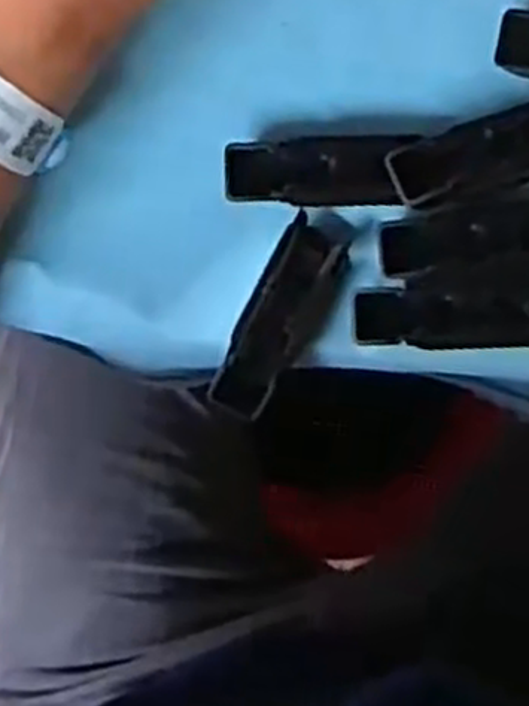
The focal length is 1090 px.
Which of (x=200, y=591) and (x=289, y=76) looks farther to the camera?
(x=200, y=591)

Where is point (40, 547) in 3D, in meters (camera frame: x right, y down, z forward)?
(-0.127, 0.110, 0.624)

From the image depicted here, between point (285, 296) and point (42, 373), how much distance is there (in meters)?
0.298

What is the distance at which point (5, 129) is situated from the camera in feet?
1.000

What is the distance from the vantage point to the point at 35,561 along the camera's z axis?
626 millimetres

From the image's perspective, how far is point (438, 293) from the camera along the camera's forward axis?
350 mm

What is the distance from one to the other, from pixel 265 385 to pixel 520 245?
94 millimetres

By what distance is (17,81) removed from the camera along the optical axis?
0.301m

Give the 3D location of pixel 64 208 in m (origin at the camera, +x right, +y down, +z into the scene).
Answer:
(-0.065, -0.047, 0.351)

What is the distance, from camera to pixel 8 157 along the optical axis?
310 mm

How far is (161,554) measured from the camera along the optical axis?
0.621 m

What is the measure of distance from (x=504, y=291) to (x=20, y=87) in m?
0.164

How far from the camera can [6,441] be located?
0.630m

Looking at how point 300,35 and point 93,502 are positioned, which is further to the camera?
point 93,502

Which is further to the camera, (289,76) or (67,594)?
(67,594)

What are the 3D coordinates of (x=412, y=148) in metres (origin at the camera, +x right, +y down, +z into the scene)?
(0.046, -0.063, 0.333)

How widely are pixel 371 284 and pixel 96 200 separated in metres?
0.093

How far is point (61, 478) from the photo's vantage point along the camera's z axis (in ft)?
2.028

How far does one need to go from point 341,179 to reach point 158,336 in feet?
0.265

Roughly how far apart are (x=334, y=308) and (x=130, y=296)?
0.223ft

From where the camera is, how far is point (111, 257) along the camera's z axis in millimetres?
356
